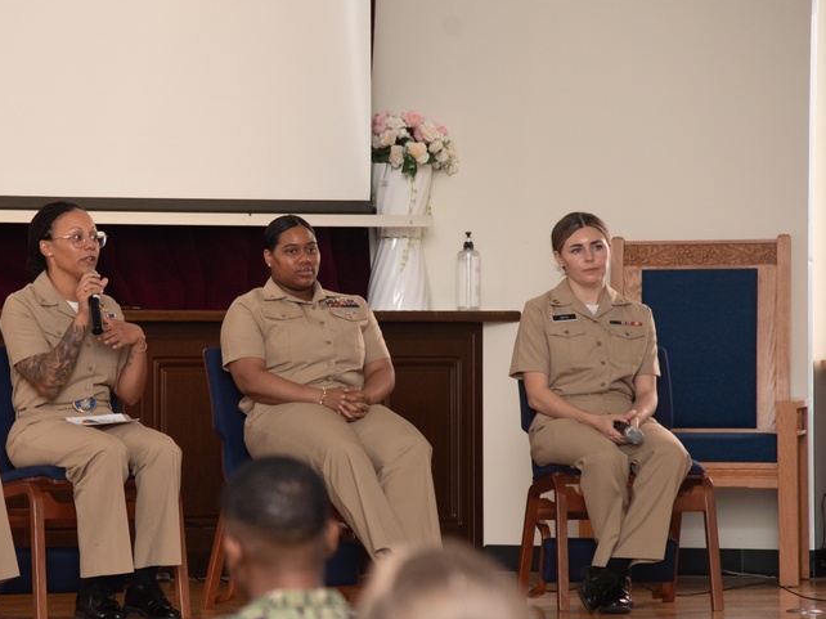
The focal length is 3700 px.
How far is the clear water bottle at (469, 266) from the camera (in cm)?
1304.0
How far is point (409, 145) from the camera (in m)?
13.052
